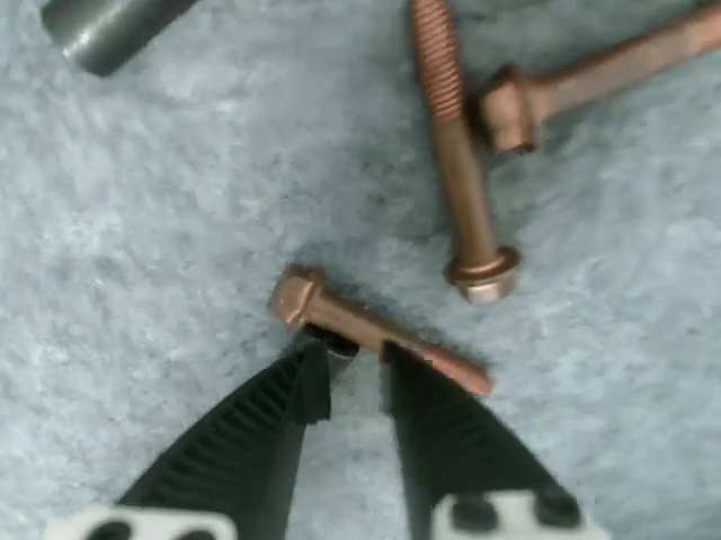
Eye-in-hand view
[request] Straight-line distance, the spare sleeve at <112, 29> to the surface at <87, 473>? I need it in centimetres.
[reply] It comes to 15.7 centimetres.
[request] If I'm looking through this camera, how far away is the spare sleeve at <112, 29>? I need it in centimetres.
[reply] That's 10.5 centimetres.
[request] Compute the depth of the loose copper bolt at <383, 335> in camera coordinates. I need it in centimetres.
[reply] 14.7 centimetres or so.
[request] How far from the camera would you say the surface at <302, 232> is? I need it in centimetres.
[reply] I'd say 14.3 centimetres.
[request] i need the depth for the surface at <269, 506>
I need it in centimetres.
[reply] 8.3 centimetres from the camera.
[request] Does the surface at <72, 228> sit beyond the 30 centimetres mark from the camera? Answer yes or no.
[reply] no
